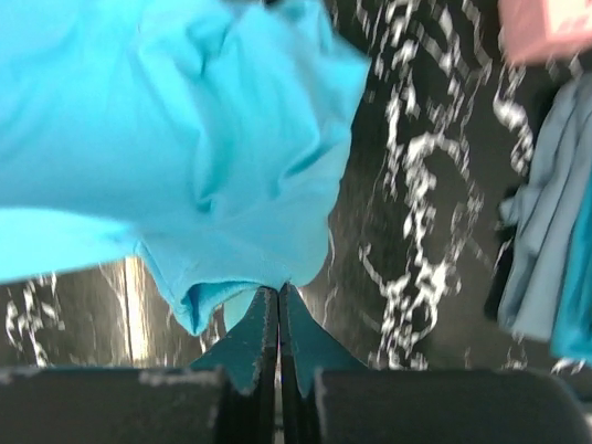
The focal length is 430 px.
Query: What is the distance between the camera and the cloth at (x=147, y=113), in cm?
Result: Around 33.3 cm.
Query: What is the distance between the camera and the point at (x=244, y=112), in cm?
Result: Around 32.1 cm.
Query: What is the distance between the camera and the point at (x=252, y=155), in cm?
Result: Around 31.5 cm.
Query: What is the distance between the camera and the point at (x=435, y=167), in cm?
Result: Around 37.3 cm.
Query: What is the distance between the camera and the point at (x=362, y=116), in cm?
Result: Around 36.7 cm.
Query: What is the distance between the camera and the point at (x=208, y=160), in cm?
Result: Around 31.9 cm.
